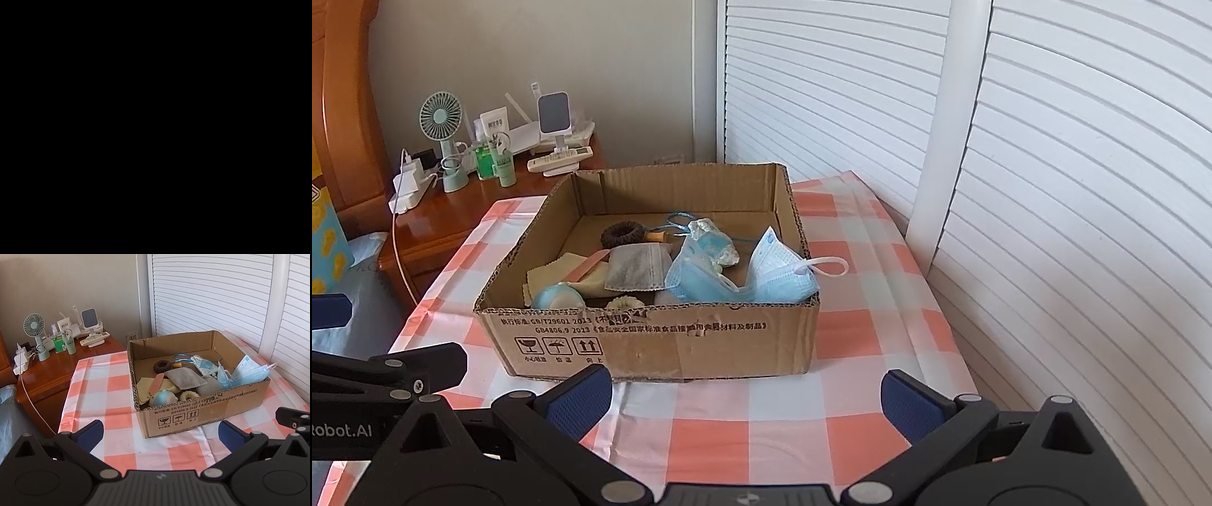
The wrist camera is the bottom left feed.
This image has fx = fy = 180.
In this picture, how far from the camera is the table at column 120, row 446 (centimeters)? About 30 centimeters from the camera.
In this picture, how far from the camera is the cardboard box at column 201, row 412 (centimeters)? About 29 centimeters from the camera.
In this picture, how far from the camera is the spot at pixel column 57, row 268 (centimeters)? About 66 centimeters from the camera.
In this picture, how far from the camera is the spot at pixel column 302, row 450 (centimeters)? About 6 centimeters from the camera.
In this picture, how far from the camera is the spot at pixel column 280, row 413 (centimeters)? About 14 centimeters from the camera.
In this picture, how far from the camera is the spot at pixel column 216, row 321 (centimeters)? About 67 centimeters from the camera.
